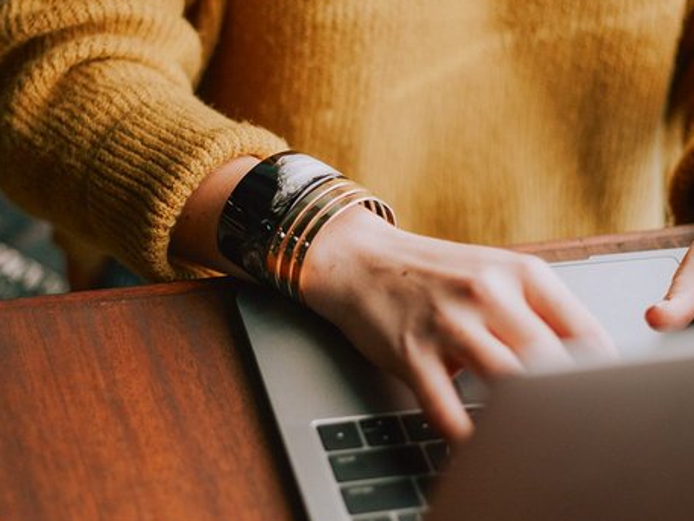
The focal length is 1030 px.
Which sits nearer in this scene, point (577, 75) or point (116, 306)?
point (116, 306)

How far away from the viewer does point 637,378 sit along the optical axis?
34cm

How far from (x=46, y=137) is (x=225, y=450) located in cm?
27

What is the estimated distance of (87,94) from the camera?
647 millimetres

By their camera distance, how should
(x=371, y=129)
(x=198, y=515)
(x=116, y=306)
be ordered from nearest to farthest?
1. (x=198, y=515)
2. (x=116, y=306)
3. (x=371, y=129)

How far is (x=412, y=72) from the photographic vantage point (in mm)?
842

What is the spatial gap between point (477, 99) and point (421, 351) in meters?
0.43

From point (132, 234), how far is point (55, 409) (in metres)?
0.15

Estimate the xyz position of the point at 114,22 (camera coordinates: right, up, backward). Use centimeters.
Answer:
(-16, 16, -68)

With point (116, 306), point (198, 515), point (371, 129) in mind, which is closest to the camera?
point (198, 515)

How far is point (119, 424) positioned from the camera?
494mm

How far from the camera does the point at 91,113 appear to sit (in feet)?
2.10

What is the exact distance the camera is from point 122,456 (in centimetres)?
48

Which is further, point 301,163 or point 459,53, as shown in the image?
point 459,53

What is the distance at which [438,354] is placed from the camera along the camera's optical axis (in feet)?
1.70

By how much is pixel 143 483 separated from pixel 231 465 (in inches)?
1.6

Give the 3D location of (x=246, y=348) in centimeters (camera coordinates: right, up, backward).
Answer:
(-5, -5, -54)

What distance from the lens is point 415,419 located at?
1.69ft

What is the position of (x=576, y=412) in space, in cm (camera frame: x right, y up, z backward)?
(7, -5, -34)

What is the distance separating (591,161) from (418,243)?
0.43m

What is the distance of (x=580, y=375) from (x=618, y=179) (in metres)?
0.66

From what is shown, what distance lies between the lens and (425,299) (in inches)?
21.0

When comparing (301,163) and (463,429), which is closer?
(463,429)
